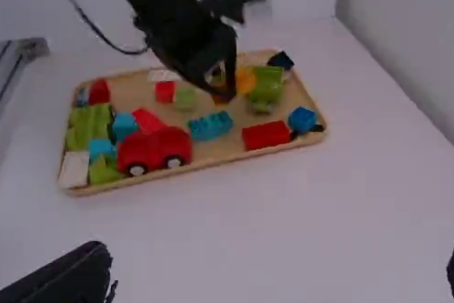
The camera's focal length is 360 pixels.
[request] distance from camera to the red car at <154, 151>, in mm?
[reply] I'd estimate 467 mm.
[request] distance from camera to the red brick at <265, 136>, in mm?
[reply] I'd estimate 507 mm.
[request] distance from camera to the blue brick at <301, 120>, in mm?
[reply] I'd estimate 520 mm.
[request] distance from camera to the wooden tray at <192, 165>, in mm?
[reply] I'd estimate 476 mm.
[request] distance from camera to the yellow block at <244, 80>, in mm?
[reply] I'd estimate 556 mm.
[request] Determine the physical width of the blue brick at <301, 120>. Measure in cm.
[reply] Somewhere near 3.6 cm.
